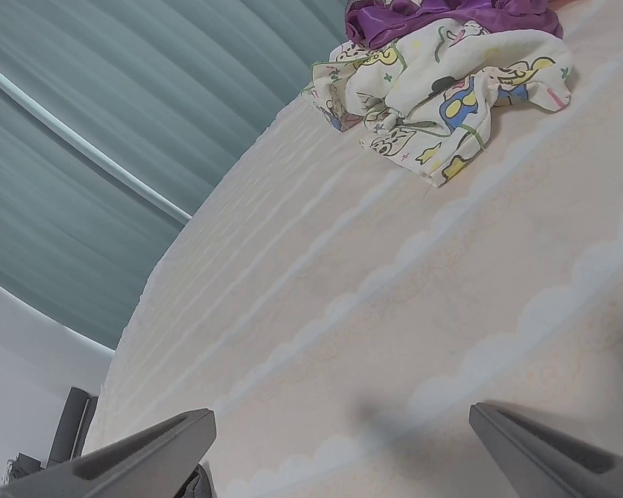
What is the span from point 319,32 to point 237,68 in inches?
17.64

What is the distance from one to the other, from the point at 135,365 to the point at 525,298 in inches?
28.95

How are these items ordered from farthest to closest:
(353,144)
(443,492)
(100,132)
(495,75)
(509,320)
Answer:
(100,132), (353,144), (495,75), (509,320), (443,492)

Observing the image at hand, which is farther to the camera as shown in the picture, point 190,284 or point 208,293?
point 190,284

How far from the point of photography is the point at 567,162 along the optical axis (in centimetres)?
10.6

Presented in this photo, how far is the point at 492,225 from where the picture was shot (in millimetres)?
124

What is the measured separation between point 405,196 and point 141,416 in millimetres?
481

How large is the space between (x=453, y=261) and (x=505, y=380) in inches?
2.54

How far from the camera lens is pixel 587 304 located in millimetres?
73

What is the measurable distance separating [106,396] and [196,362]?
770mm

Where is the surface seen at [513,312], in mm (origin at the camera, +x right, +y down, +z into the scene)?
(82, 25, 95)

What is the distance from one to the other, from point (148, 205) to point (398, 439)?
5.937 ft

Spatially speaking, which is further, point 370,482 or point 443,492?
point 370,482

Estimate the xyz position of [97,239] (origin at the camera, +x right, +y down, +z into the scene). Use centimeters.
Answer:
(-140.0, -8.6, 159.9)

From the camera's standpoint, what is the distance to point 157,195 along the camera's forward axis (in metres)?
1.53

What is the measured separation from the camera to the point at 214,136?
1421 mm

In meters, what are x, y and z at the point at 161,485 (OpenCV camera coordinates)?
(-0.041, 0.061, 0.054)

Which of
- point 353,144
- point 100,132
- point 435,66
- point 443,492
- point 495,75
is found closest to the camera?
point 443,492

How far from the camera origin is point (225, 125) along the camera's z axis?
4.593 feet

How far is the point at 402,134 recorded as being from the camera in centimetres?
23.7

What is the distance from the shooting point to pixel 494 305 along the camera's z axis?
10.3cm

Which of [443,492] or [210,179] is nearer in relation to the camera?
[443,492]

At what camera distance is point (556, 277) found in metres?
0.09
